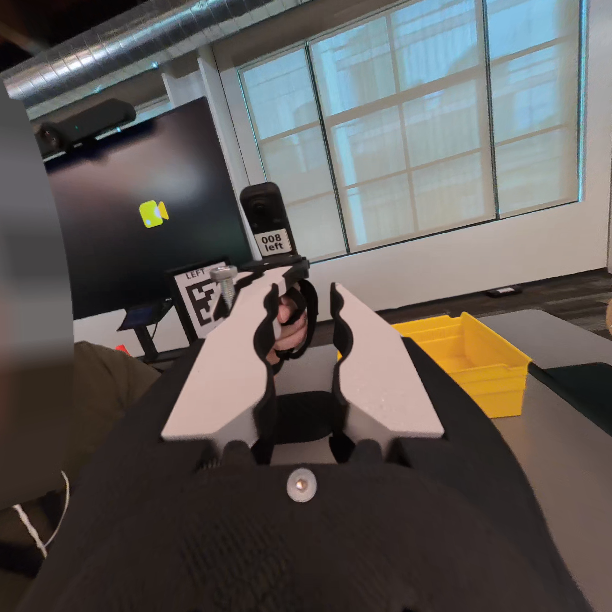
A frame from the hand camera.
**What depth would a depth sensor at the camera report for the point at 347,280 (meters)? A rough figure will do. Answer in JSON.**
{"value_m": 3.0}

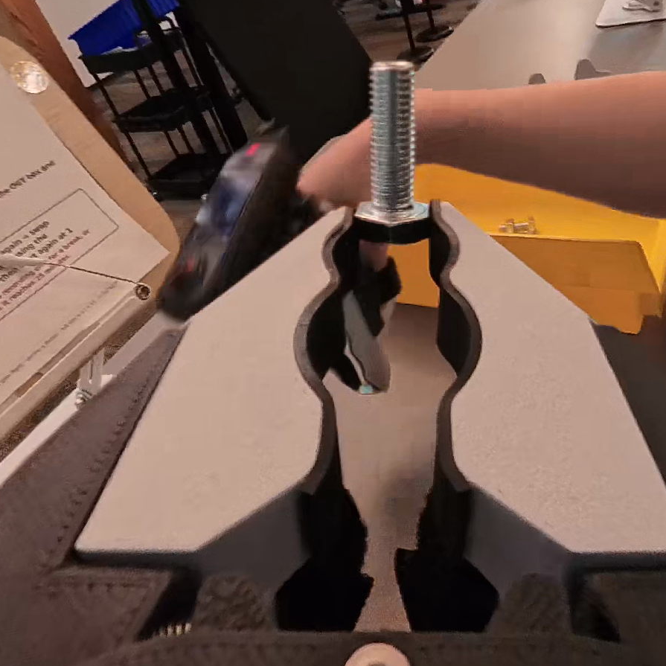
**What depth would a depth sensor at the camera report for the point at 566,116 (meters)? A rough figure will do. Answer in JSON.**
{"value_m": 0.3}

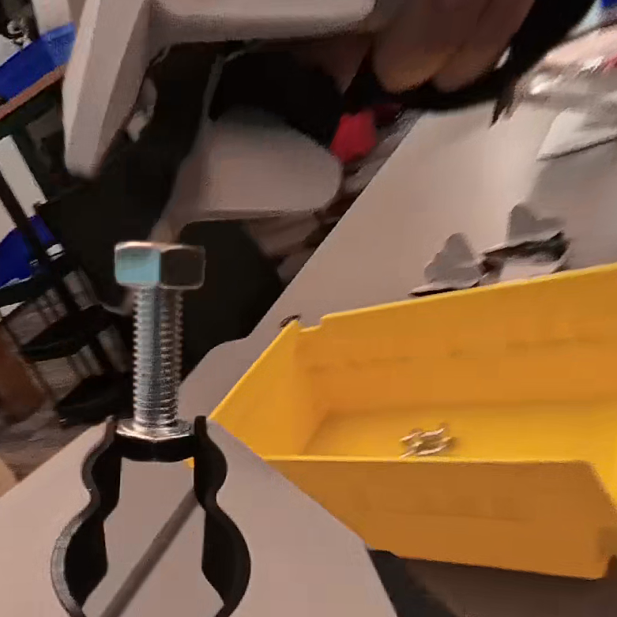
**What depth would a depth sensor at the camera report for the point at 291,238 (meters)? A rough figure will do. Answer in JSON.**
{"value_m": 4.0}

